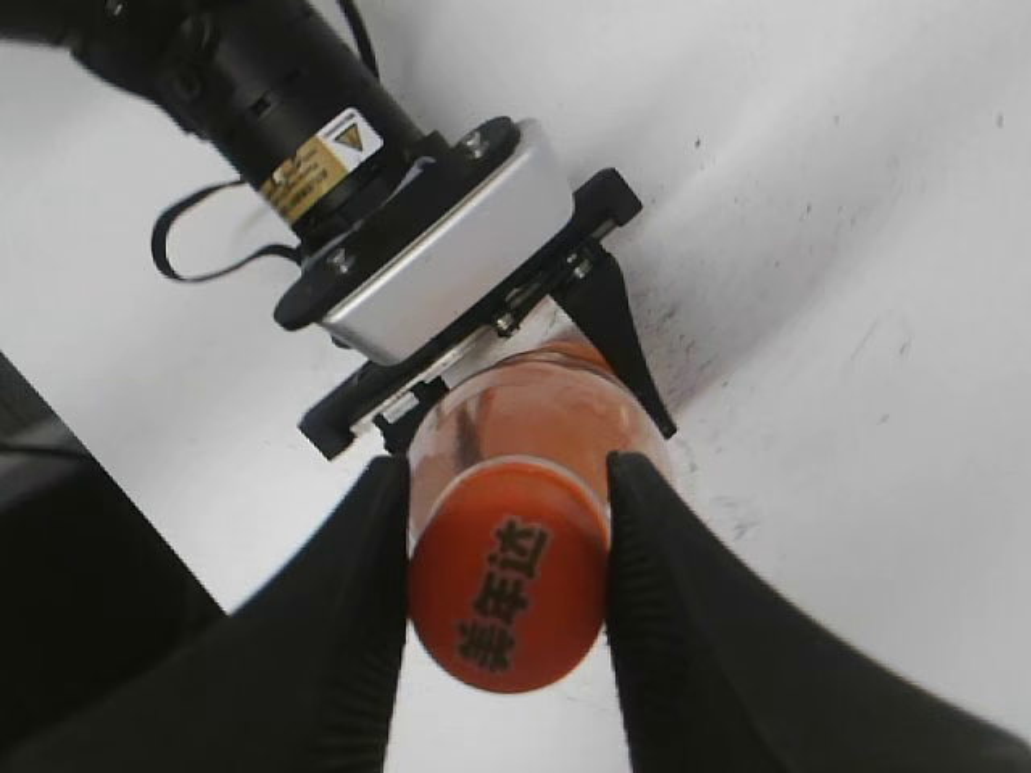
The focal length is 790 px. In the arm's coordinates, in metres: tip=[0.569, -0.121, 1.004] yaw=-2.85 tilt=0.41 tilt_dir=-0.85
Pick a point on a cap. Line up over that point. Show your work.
Cap: pixel (505, 598)
Spot straight below the gripper: (511, 523)
Offset right in the picture: about 0.002 m
Offset up in the picture: about -0.004 m
Picture right, in the arm's axes = (cos(yaw), sin(yaw)) = (cos(-2.85), sin(-2.85)) = (-0.958, -0.287)
Picture up, in the arm's axes = (-sin(yaw), cos(yaw)) = (0.287, -0.958)
Move = offset right * picture right + offset up * picture up = 0.002 * (-0.958, -0.287) + (-0.004) * (0.287, -0.958) = (-0.003, 0.003) m
Goal = tip + move = (0.569, -0.121) + (-0.003, 0.003) = (0.566, -0.118) m
Length of the move = sqrt((-0.003)^2 + 0.003^2) = 0.004 m
Lined up before moving (within 0.02 m)? 0.004 < 0.02, so yes
